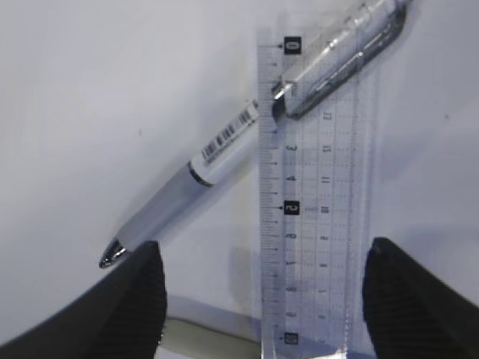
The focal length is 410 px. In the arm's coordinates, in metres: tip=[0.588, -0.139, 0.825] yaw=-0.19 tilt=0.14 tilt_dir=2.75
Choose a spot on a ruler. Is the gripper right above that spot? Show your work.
Ruler: pixel (316, 157)
Where the gripper would land: (268, 217)
Gap right in the image ≈ 0.015 m
Gap up in the image ≈ 0.020 m
Image right, in the arm's axes = (cos(yaw), sin(yaw)) = (cos(-0.19), sin(-0.19)) = (0.982, -0.189)
Image up, in the arm's axes = (-sin(yaw), cos(yaw)) = (0.189, 0.982)
Move = gap right × image right + gap up × image up = 0.015 × (0.982, -0.189) + 0.020 × (0.189, 0.982) = (0.019, 0.017) m
Goal = tip + move = (0.588, -0.139) + (0.019, 0.017) = (0.607, -0.122) m
Distance to move = √(0.019² + 0.017²) = 0.025 m
Lined up (within 0.02 m)? 0.025 ≥ 0.02, so no
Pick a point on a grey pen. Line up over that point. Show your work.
Grey pen: pixel (370, 25)
Where the gripper would land: (268, 217)
Gap right in the image ≈ 0.028 m
Gap up in the image ≈ 0.061 m
Image right, in the arm's axes = (cos(yaw), sin(yaw)) = (cos(-0.19), sin(-0.19)) = (0.982, -0.189)
Image up, in the arm's axes = (-sin(yaw), cos(yaw)) = (0.189, 0.982)
Move = gap right × image right + gap up × image up = 0.028 × (0.982, -0.189) + 0.061 × (0.189, 0.982) = (0.039, 0.055) m
Goal = tip + move = (0.588, -0.139) + (0.039, 0.055) = (0.627, -0.084) m
Distance to move = √(0.039² + 0.055²) = 0.067 m
Lined up already (within 0.02 m)? 0.067 ≥ 0.02, so no
